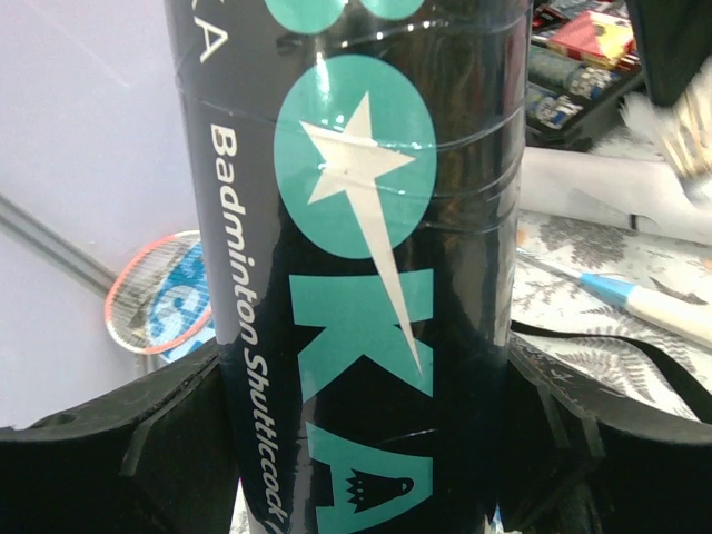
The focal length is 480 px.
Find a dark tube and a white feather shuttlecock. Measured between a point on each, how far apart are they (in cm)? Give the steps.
Dark tube: at (354, 97), depth ≈ 6.5 cm
White feather shuttlecock: at (685, 128), depth ≈ 30.1 cm
Offset across the image ≈ 20.8 cm
Depth offset = 30.1 − 6.5 = 23.6 cm
Straight-line distance = √(offset across the image² + depth offset²) = √(20.8² + 23.6²) = 31.5 cm
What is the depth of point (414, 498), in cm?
9.2
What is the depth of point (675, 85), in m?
0.29
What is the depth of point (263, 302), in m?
0.08
